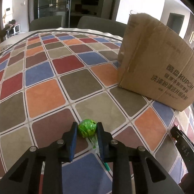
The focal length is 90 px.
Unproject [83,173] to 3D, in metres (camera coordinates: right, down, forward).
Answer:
(-0.014, 0.097, 0.087)

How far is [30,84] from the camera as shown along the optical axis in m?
0.153

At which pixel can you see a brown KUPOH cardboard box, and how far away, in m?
(159, 59), 0.114 m

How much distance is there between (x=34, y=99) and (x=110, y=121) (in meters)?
0.137

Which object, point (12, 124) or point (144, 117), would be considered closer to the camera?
point (12, 124)

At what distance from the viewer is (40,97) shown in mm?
140

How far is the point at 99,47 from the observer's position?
1.011 ft

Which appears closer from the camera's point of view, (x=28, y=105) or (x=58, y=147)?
(x=58, y=147)

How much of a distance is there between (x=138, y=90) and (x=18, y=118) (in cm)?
23.1

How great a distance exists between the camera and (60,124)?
12.1cm

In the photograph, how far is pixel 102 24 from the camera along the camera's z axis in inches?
19.88

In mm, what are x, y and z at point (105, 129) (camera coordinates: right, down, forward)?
(13, 48, 130)

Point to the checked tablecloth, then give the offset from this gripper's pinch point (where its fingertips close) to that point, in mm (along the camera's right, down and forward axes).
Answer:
(43,95), offset (-80, -44, 16)

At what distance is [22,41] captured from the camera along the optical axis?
1.074ft

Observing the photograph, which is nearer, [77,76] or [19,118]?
[19,118]

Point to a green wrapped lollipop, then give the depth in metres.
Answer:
[87, 129], 0.104 metres

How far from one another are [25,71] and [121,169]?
26.3 centimetres

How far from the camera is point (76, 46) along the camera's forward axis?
0.931ft

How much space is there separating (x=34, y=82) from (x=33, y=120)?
87mm

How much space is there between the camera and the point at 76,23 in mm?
1274
